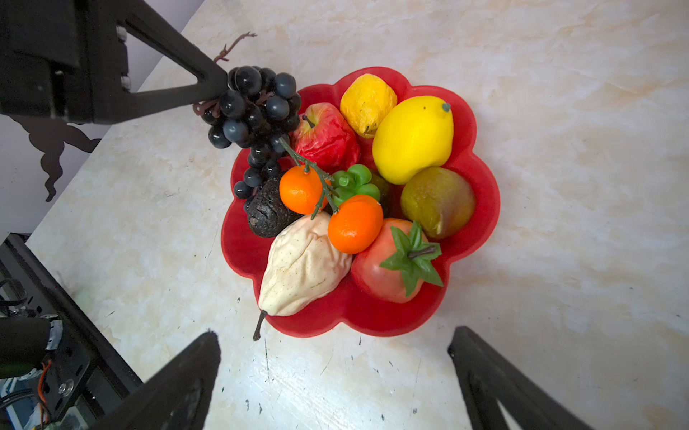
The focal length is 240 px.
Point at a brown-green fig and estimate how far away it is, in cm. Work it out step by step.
Location: (437, 201)
Endpoints: (418, 222), (461, 176)
Apparent size = sqrt((461 - 418)^2 + (222 - 176)^2) = 63 px
Real size: about 4.7 cm
Distance from the camera = focal length * real size / apparent size = 240 * 4.7 / 63 = 17.9 cm
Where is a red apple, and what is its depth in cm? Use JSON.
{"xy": [324, 138], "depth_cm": 23.0}
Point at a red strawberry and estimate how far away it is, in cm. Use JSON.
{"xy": [376, 268], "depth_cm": 17.0}
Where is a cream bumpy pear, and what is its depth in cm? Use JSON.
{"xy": [302, 268], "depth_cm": 18.7}
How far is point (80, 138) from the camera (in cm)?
52.2
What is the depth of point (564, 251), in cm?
19.5
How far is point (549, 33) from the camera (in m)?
0.27
